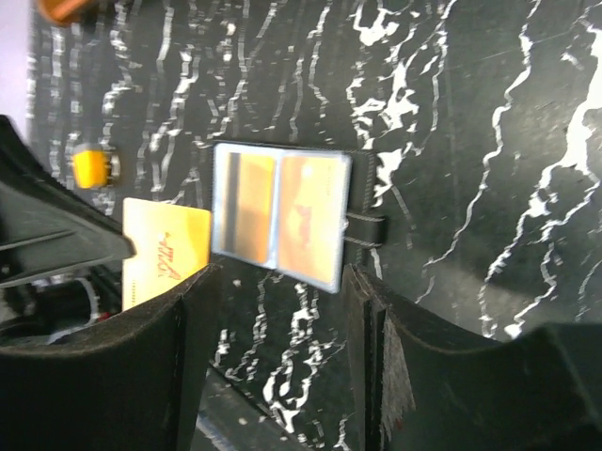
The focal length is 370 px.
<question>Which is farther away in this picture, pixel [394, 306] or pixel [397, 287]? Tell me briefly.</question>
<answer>Of pixel [394, 306] and pixel [397, 287], the one farther from the camera is pixel [397, 287].</answer>
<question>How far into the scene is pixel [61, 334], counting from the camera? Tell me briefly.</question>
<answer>Pixel [61, 334] sits 0.454 metres from the camera.</answer>
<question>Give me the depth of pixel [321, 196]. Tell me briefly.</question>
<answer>In this image, the depth of pixel [321, 196] is roughly 0.255 metres.</answer>
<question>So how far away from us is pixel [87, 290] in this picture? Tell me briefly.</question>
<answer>The distance between the lens and pixel [87, 290] is 0.477 metres.</answer>
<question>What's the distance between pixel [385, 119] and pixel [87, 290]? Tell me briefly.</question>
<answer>Measured point to point, pixel [385, 119] and pixel [87, 290] are 0.437 metres apart.</answer>
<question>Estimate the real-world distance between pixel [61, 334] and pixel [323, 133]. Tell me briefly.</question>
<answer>In the real scene, pixel [61, 334] and pixel [323, 133] are separated by 0.416 metres, point to point.</answer>
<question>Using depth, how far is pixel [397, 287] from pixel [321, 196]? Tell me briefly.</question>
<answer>distance from pixel [397, 287] to pixel [321, 196] is roughly 0.079 metres</answer>
